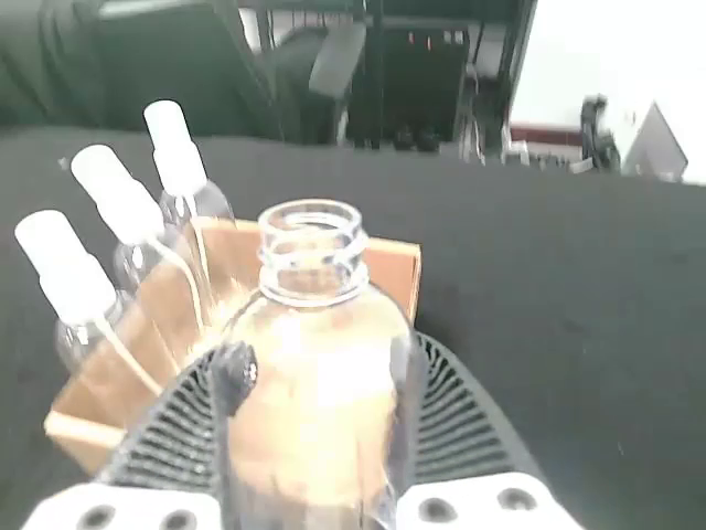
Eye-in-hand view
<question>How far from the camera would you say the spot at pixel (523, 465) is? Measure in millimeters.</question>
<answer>83 millimeters</answer>
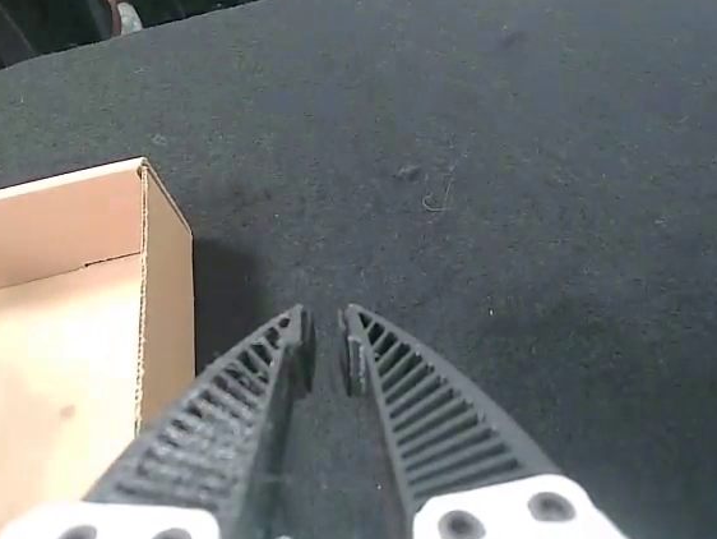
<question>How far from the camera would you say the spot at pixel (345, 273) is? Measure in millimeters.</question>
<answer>250 millimeters</answer>
